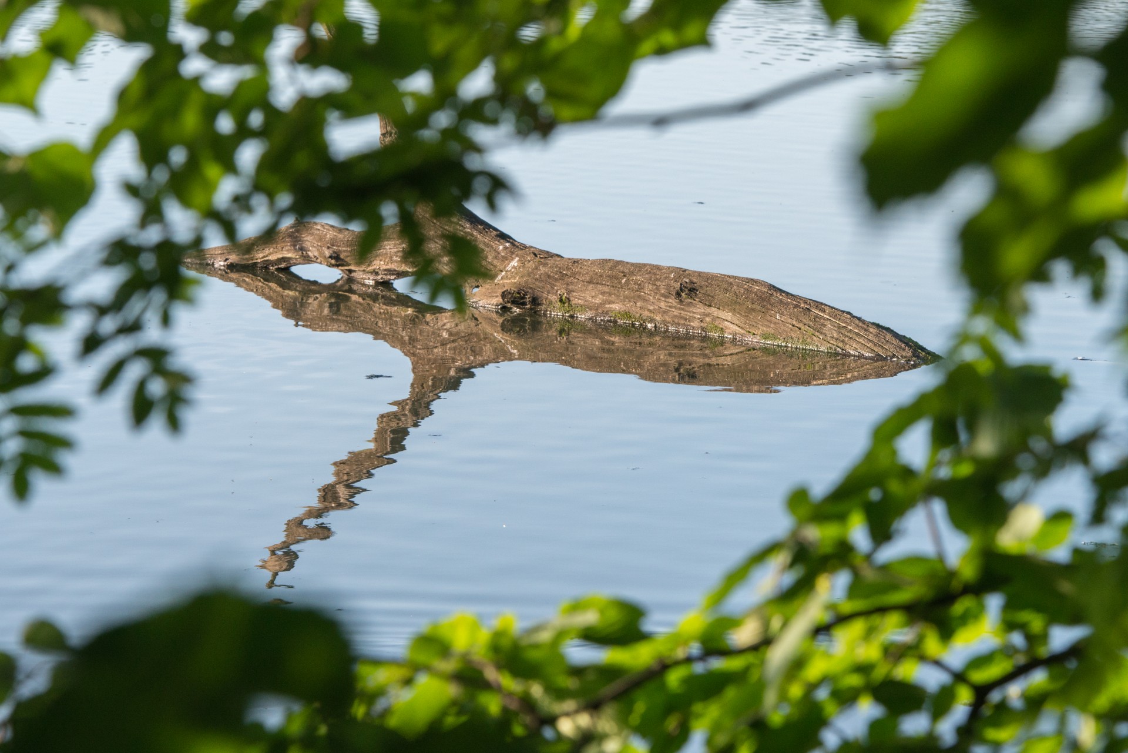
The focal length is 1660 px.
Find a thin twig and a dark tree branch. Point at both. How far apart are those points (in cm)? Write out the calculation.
Thin twig: at (507, 695), depth ≈ 134.0 cm
Dark tree branch: at (758, 646), depth ≈ 136.1 cm
Gap across the image ≈ 20.8 cm
Depth gap = 136.1 - 134.0 = 2.1 cm
Total distance = sqrt(gap across the image^2 + depth gap^2) = sqrt(20.8^2 + 2.1^2) = 20.9 cm
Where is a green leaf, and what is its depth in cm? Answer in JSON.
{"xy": [608, 620], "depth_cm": 141.1}
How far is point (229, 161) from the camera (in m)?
1.577
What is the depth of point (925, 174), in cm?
91.0
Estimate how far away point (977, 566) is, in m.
1.395
